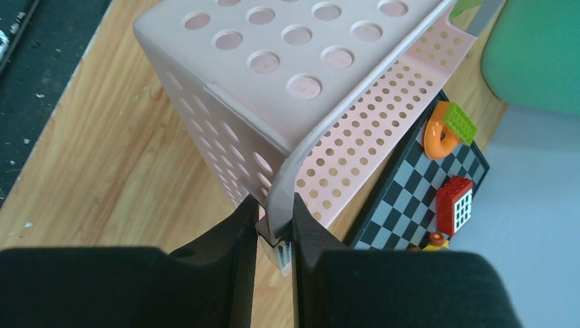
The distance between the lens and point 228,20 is 103 millimeters.
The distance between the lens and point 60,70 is 217 millimeters.
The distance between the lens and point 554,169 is 561 millimeters.
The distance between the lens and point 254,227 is 103 millimeters.
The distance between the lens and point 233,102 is 86 millimeters.
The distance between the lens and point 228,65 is 93 millimeters.
